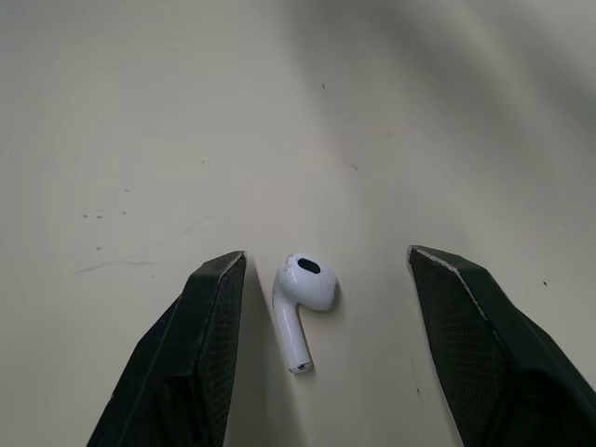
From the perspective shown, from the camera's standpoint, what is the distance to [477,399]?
2.66 inches

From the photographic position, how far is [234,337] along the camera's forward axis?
3.16 inches

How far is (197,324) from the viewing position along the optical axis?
6.7 cm

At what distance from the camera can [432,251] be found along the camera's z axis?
0.095 meters

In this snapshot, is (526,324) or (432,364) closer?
(526,324)

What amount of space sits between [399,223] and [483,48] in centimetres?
10.1

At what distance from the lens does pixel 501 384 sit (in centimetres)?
6.0

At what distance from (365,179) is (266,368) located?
6.6 cm

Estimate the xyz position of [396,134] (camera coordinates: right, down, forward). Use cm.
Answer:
(3.5, -3.3, 13.0)

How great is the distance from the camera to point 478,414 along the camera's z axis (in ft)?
0.222

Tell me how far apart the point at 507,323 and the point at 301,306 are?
0.052 metres

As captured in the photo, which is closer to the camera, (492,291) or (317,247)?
(492,291)

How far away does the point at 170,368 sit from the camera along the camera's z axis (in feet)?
0.198

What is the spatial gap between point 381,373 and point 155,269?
2.71 inches

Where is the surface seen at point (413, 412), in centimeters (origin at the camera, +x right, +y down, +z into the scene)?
(2.9, 4.7, 9.1)

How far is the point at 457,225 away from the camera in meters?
0.114

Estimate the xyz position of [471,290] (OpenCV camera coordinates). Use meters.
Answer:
(0.033, 0.013, 0.070)

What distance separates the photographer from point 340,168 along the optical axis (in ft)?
0.402

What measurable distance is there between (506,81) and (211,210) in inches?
5.21

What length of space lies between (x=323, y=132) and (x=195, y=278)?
75mm

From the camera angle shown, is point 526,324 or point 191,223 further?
point 191,223
